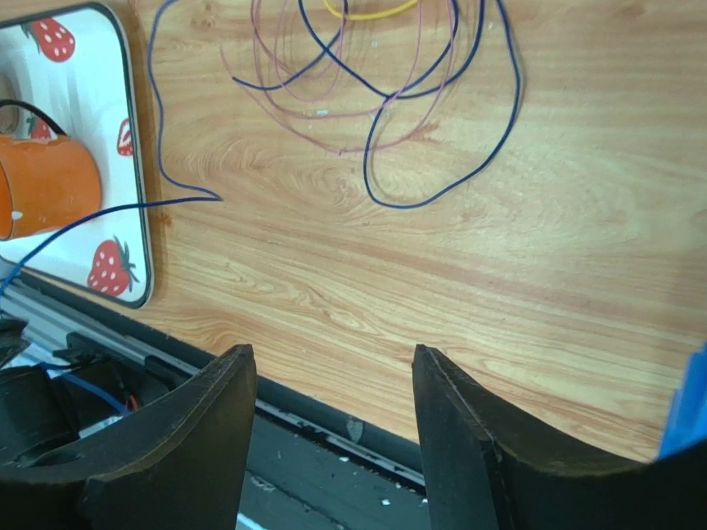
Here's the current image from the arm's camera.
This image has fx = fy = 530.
* **the orange mug forward offset from fingertips along the tool axis:** 28.7 cm
